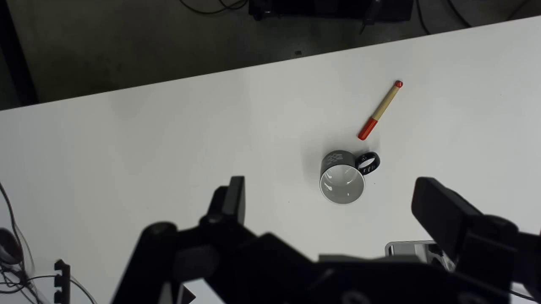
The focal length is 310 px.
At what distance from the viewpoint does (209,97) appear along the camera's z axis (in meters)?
0.713

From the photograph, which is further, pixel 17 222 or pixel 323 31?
pixel 323 31

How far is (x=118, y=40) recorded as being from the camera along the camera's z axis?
1.584 metres

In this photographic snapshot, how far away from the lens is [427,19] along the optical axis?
1.293 m

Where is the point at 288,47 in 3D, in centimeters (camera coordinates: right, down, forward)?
(8.2, -49.6, 144.3)

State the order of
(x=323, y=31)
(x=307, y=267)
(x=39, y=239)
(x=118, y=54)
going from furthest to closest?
(x=118, y=54) > (x=323, y=31) > (x=39, y=239) > (x=307, y=267)

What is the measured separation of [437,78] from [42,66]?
1.950 m

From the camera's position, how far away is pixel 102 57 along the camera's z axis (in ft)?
5.331

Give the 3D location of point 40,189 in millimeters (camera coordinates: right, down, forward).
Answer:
(-659, 103, 886)

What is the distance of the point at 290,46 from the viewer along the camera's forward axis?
56.73 inches

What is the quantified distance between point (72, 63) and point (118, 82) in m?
0.276

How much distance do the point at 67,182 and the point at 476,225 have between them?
3.225 feet

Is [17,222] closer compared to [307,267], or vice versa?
[307,267]

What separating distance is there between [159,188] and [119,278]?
1.130 ft

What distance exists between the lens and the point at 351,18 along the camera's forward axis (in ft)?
4.036

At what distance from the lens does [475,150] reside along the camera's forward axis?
2.059ft

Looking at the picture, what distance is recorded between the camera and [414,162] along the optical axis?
0.657 metres
